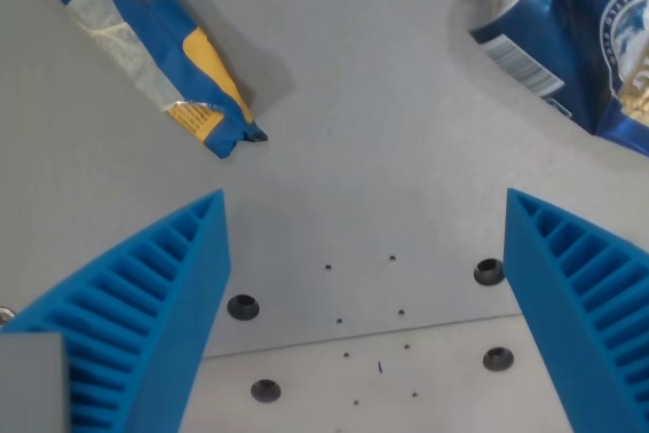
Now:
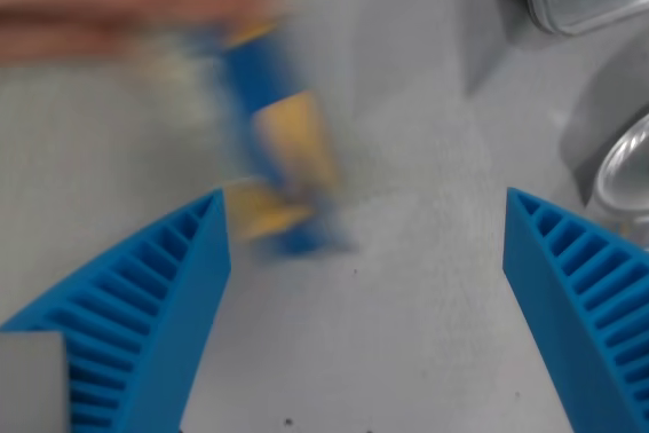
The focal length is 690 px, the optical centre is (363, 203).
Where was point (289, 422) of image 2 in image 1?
[328, 267]
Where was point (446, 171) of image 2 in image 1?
[362, 26]
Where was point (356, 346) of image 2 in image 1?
[353, 190]
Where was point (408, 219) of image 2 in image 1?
[350, 75]
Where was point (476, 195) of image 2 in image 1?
[392, 37]
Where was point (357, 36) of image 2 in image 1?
out of view
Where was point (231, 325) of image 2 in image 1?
[256, 204]
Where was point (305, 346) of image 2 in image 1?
[315, 203]
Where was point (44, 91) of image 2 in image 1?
[61, 70]
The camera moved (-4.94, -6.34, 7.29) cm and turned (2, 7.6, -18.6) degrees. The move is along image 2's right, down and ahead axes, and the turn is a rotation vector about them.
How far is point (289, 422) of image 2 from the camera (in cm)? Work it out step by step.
Match in image 1: (328, 267)
Lens distortion: small
Corrected for the turn = (328, 267) rotated by (-2, -7.6, 18.6) degrees = (213, 263)
Parallax in y = 263 - 422 = -159 px
Pixels from centre = 263 - 203 = 60 px
Depth = (focal length * move down - pixels from centre * move ahead) / parallax = (690 * (-6.34) - 60 * 7.29) / (-159) = (-4374.6 - 437.4) / (-159) = -4812 / (-159) = 30.3 cm
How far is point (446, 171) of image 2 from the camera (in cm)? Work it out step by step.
Match in image 1: (362, 26)
Lens distortion: small
Corrected for the turn = (362, 26) rotated by (-2, -7.6, 18.6) degrees = (325, 45)
Parallax in y = 45 - 171 = -126 px
Pixels from centre = 45 - 203 = -158 px
Depth = (focal length * move down - pixels from centre * move ahead) / parallax = (690 * (-6.34) - (-158) * 7.29) / (-126) = (-4374.6 - (-1151.82)) / (-126) = -3222.78 / (-126) = 25.6 cm
